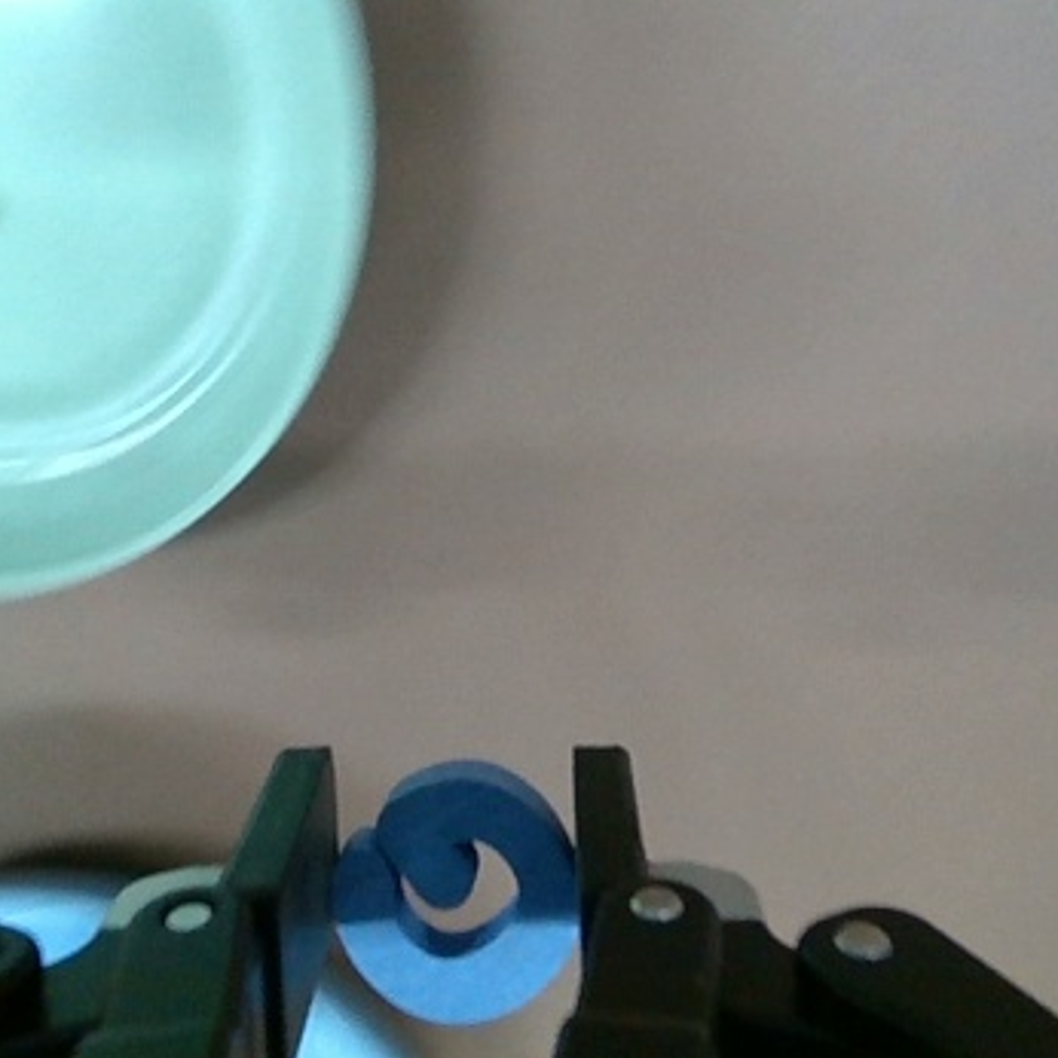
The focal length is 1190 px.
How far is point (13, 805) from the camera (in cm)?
30.1
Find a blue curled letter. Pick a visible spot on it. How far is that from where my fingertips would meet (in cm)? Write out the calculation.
Where the fingertips would meet: pixel (451, 805), depth ≈ 16.4 cm
Blue curled letter: pixel (457, 980), depth ≈ 15.0 cm
Ahead = object depth − fingertip depth = 15.0 − 16.4 = -1.4 cm
Right of the fingertips ≈ 0.2 cm
Down from the fingertips ≈ 1.7 cm
Straight-line distance = √(ahead² + right² + down²) = √((-1.4)² + 0.2² + 1.7²) = 2.2 cm
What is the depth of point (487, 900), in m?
0.224
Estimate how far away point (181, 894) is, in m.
0.118
